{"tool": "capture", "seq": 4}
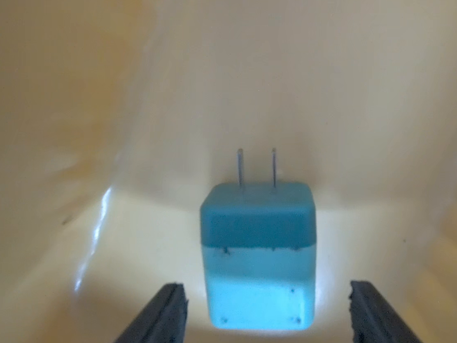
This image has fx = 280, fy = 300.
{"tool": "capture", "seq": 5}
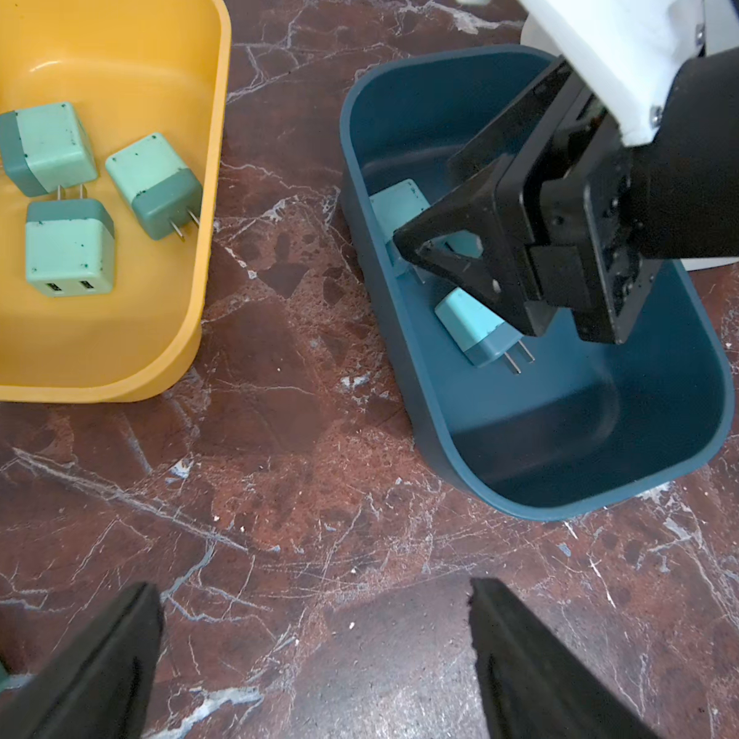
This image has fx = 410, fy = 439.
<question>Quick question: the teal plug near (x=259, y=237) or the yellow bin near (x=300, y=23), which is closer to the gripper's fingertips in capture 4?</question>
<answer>the teal plug</answer>
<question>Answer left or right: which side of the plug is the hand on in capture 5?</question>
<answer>right</answer>
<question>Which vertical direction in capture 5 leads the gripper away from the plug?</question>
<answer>down</answer>
